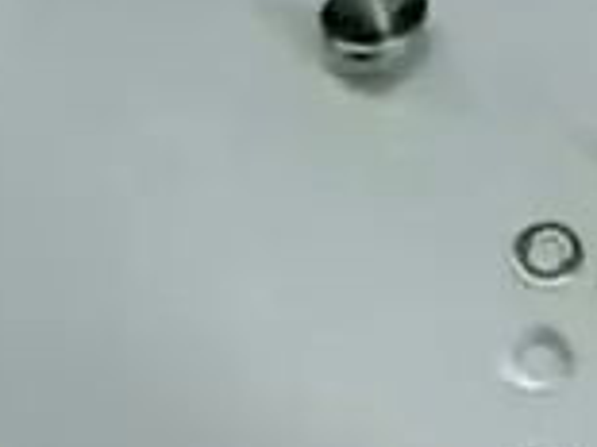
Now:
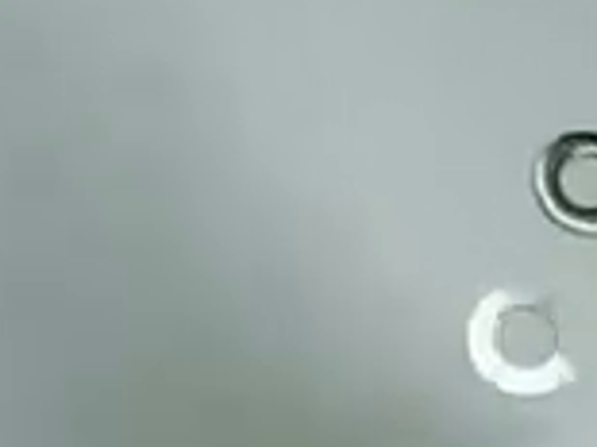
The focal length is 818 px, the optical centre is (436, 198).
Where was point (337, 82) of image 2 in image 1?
[366, 242]
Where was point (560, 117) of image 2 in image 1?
[517, 221]
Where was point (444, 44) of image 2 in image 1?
[428, 198]
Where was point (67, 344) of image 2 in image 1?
out of view
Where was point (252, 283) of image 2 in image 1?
[348, 382]
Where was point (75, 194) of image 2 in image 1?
[210, 361]
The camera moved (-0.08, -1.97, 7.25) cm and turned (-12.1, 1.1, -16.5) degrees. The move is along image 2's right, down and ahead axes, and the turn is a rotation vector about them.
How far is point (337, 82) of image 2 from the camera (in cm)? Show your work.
In image 1: (366, 242)
Lens distortion: small
With the camera's turn undone = (366, 242) rotated by (12.1, -1.1, 16.5) degrees = (365, 46)
Parallax in y = 46 - 82 = -36 px
Pixels from centre = 46 - 198 = -152 px
Depth = (focal length * move down - pixels from centre * move ahead) / parallax = (818 * (-1.97) - (-152) * 7.25) / (-36) = (-1611.46 - (-1102)) / (-36) = -509.46 / (-36) = 14.2 cm
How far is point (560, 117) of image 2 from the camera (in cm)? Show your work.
In image 1: (517, 221)
Lens distortion: small
With the camera's turn undone = (517, 221) rotated by (12.1, -1.1, 16.5) degrees = (517, 69)
Parallax in y = 69 - 117 = -48 px
Pixels from centre = 69 - 198 = -129 px
Depth = (focal length * move down - pixels from centre * move ahead) / parallax = (818 * (-1.97) - (-129) * 7.25) / (-48) = (-1611.46 - (-935.25)) / (-48) = -676.21 / (-48) = 14.1 cm
